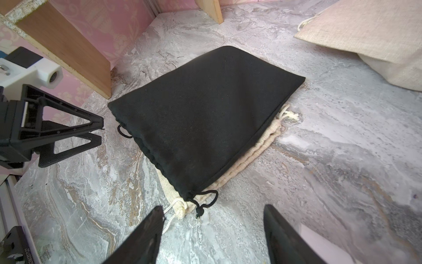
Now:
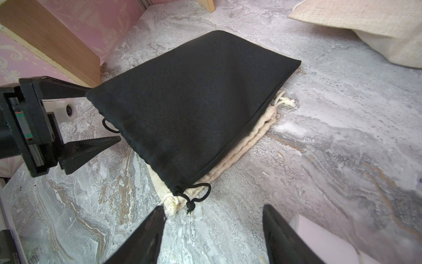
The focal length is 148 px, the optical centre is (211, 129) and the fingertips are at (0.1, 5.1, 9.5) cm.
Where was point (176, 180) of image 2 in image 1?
[188, 187]
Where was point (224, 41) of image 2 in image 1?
[233, 57]
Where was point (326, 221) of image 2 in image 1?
[326, 231]
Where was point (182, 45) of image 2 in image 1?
[194, 60]
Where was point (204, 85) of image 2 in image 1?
[214, 99]
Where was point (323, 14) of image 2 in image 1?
[327, 36]
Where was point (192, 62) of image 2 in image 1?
[203, 75]
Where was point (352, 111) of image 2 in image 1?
[352, 128]
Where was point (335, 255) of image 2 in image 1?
[333, 262]
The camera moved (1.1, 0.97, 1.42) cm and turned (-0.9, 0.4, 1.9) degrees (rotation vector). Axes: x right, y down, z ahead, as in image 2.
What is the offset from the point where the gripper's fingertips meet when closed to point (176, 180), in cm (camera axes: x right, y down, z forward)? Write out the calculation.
Match in image 1: (188, 187)
Lens distortion: small, but non-square pixels can throw off triangulation
Depth ≈ 16.3 cm
Right of the camera ≈ -3.8 cm
Down from the camera ≈ 5.2 cm
Offset = (right, down, depth) - fingertips = (-3.8, 5.2, 16.3) - (0.1, 5.1, 9.5) = (-3.9, 0.1, 6.8) cm
Would the fingertips close on that exact spot? no
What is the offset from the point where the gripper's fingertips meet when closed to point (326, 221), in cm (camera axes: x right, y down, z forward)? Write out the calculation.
Match in image 1: (326, 231)
Lens distortion: small
With the camera's turn undone = (326, 231) rotated by (0.9, -0.4, -1.9) degrees = (326, 223)
Shift in y = 223 - 221 = 2 px, too small to triangulate
Depth ≈ 15.2 cm
Right of the camera ≈ 11.9 cm
Down from the camera ≈ 8.9 cm
Offset = (right, down, depth) - fingertips = (11.9, 8.9, 15.2) - (0.1, 5.1, 9.5) = (11.8, 3.8, 5.7) cm
Would the fingertips close on that exact spot? no
